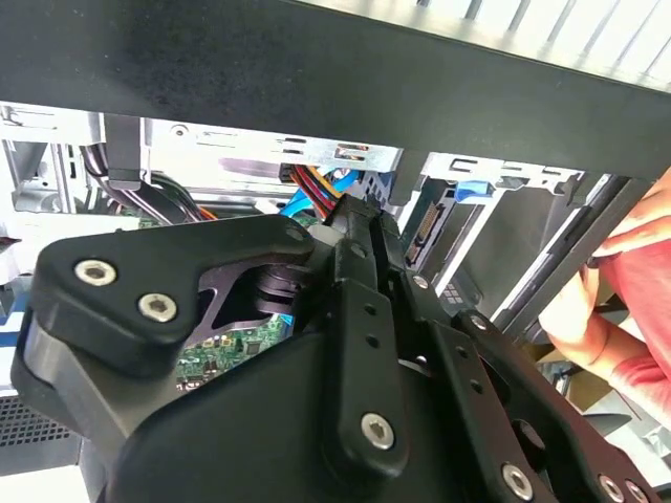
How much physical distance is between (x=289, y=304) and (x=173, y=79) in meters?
0.067

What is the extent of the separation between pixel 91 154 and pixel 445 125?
12.3cm

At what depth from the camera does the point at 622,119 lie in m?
0.158

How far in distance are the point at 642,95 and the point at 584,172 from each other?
39 millimetres

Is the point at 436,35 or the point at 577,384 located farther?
the point at 577,384

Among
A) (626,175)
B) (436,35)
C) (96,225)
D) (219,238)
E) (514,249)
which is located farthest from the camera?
(514,249)

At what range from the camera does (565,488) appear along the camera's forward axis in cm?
8.5

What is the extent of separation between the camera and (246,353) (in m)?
0.469

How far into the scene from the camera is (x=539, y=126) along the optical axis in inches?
5.87

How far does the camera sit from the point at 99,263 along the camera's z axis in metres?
0.075

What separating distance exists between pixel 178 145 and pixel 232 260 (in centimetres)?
4.9

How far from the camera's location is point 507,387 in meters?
0.107

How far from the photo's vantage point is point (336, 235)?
13.3cm

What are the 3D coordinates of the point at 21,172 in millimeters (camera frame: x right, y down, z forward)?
(-99, -24, 130)

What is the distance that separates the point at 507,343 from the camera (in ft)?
0.391

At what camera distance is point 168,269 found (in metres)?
0.082

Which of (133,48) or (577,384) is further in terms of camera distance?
(577,384)

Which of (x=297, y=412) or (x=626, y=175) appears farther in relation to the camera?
(x=626, y=175)

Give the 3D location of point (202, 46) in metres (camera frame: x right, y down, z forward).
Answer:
(-0.033, -0.051, 0.104)

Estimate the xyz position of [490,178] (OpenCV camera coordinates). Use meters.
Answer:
(0.068, -0.030, 0.181)

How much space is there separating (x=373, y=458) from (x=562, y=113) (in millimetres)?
141

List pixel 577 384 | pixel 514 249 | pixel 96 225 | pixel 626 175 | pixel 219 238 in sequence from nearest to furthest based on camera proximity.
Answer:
pixel 219 238 < pixel 96 225 < pixel 626 175 < pixel 514 249 < pixel 577 384

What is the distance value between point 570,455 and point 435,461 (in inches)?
1.43
